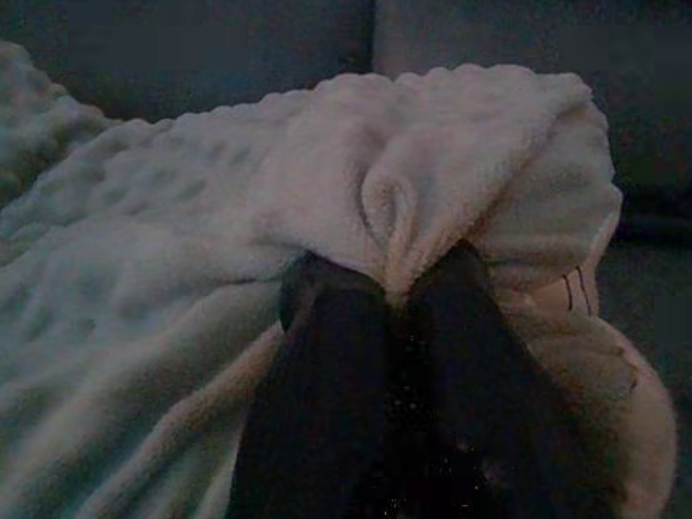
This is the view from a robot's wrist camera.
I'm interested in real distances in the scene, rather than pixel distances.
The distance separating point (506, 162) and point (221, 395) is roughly 2.6 inches.
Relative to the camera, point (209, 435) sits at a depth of 3.5 inches.
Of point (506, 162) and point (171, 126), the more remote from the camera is point (171, 126).
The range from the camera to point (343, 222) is 3.6 inches.
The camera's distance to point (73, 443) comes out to 3.3 inches.
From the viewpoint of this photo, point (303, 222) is 3.7 inches away.
